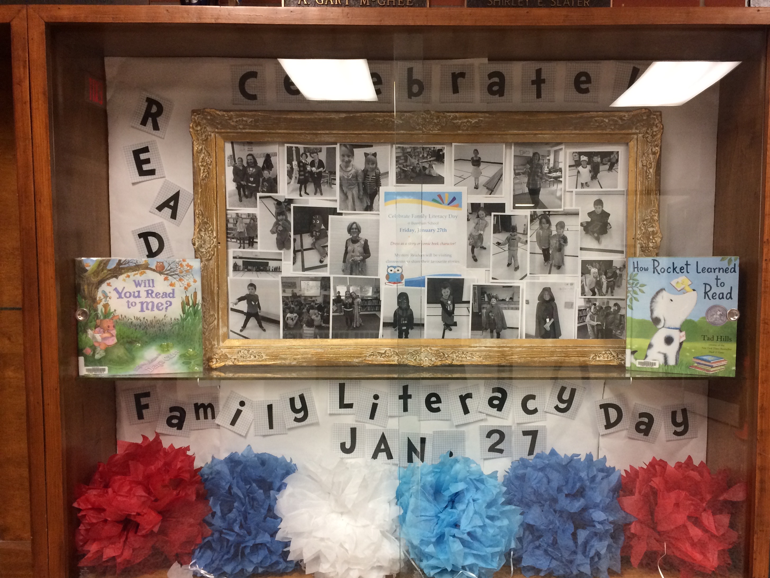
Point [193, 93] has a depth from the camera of five feet.
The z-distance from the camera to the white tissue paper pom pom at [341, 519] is five feet.
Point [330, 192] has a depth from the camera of five feet.
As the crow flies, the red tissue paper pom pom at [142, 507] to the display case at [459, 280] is three feet.
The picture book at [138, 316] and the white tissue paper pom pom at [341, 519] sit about two feet from each other.
